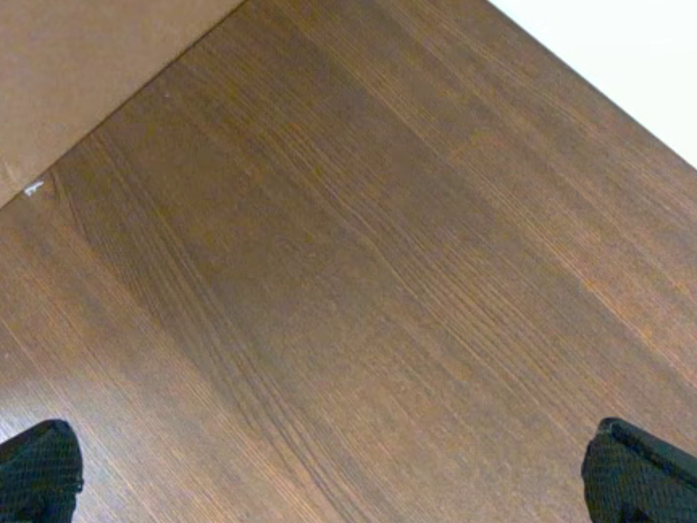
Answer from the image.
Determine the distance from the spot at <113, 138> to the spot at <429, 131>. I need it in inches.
11.4 inches

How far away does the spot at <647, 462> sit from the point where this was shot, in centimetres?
7.8 centimetres

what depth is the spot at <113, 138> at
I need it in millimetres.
481 millimetres

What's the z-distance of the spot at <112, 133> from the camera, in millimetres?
482 millimetres

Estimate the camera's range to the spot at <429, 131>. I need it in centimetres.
47.0 centimetres

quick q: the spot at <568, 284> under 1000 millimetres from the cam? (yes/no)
yes

